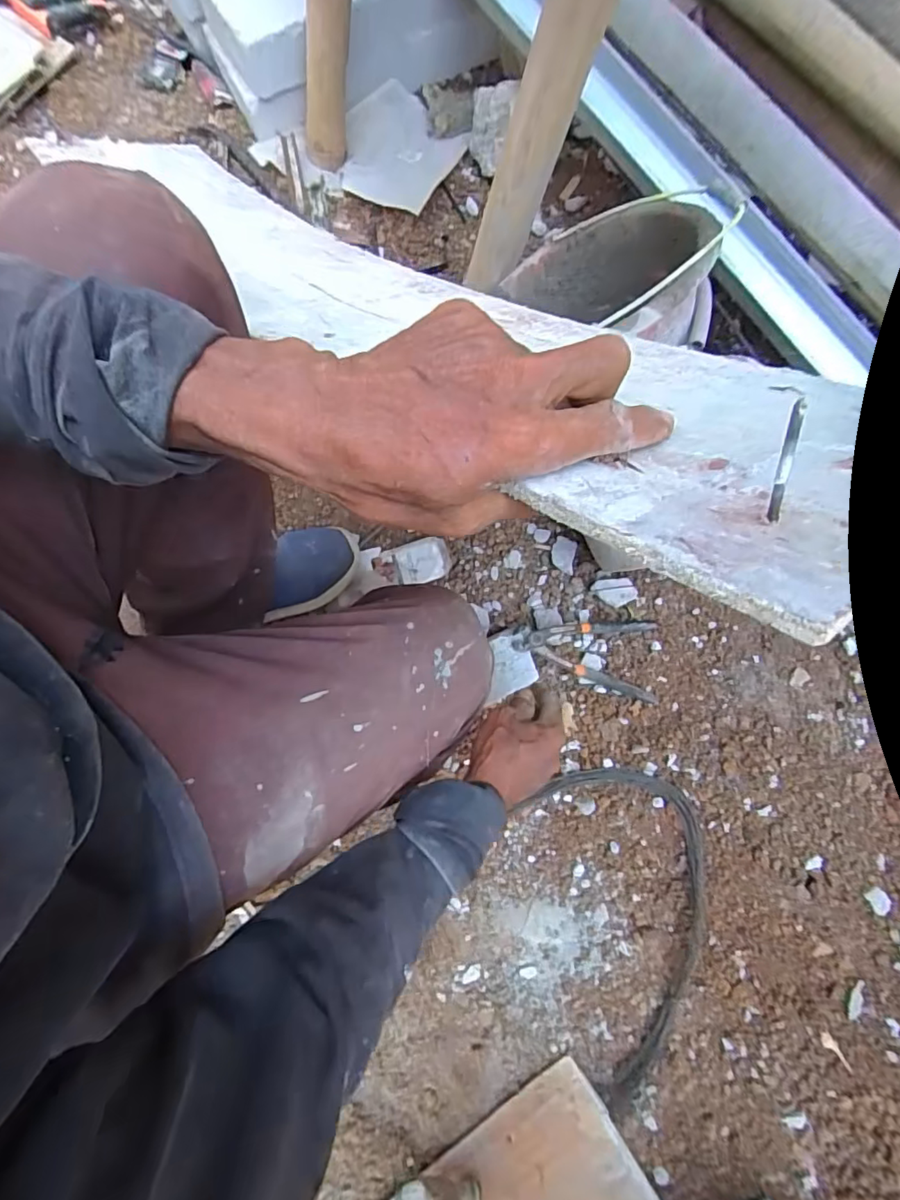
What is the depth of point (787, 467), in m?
0.181
